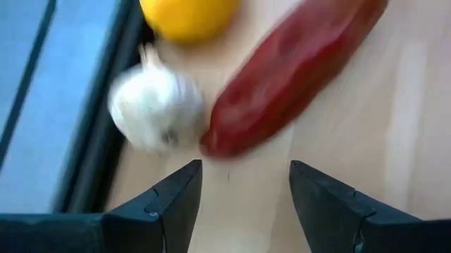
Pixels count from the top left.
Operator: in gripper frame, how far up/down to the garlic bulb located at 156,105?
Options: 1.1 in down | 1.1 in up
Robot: 1.1 in up
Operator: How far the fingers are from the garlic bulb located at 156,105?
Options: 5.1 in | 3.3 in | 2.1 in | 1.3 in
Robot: 2.1 in
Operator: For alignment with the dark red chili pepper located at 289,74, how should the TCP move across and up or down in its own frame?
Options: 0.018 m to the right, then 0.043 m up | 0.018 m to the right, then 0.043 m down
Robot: 0.018 m to the right, then 0.043 m up
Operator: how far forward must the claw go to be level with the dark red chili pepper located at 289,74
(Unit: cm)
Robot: 1.0 cm
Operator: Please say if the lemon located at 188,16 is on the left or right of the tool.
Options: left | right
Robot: left
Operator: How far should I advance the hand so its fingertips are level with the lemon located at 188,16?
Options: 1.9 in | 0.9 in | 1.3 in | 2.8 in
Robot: 1.3 in
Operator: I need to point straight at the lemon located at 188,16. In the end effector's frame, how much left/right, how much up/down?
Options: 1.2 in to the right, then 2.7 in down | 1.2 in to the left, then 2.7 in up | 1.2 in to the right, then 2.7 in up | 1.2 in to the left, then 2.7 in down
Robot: 1.2 in to the left, then 2.7 in up
